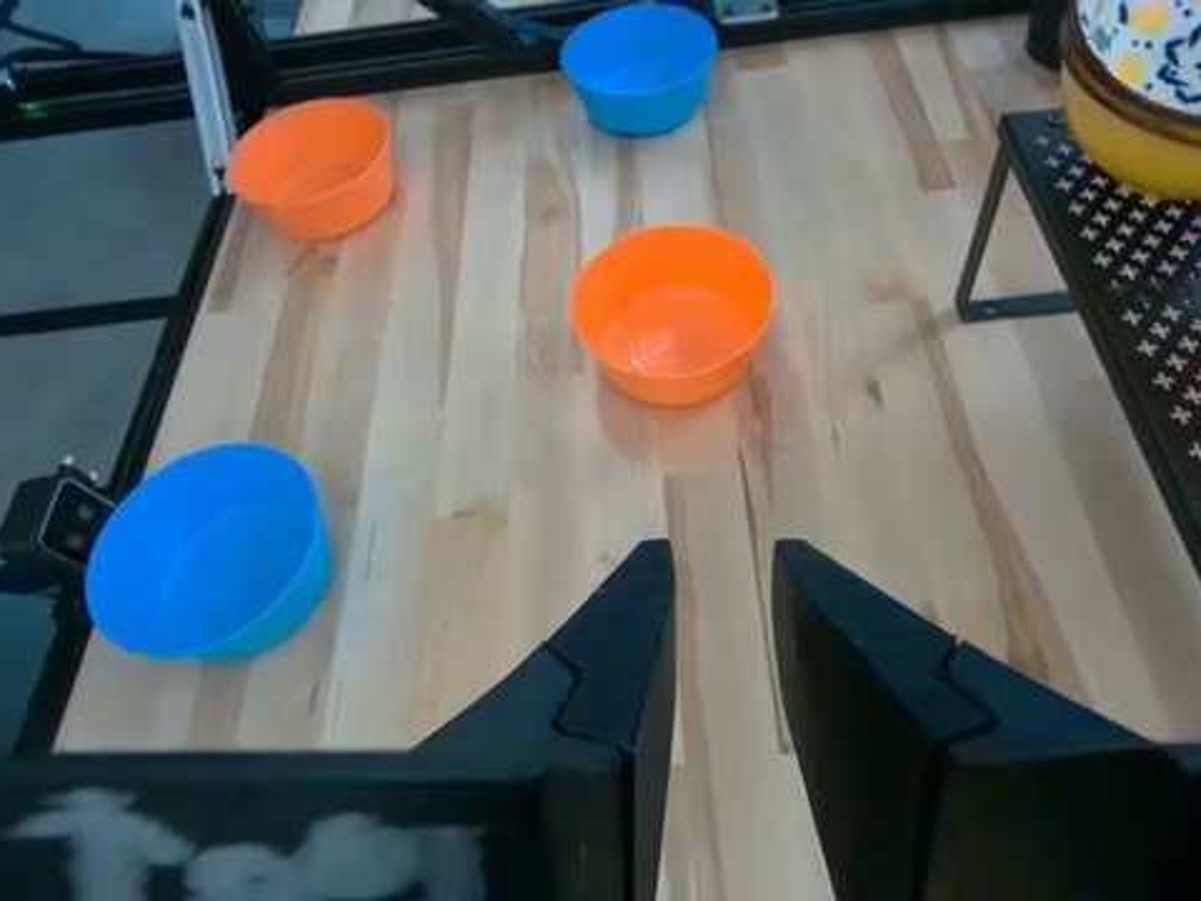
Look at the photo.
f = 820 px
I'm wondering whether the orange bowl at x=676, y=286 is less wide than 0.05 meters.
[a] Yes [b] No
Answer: b
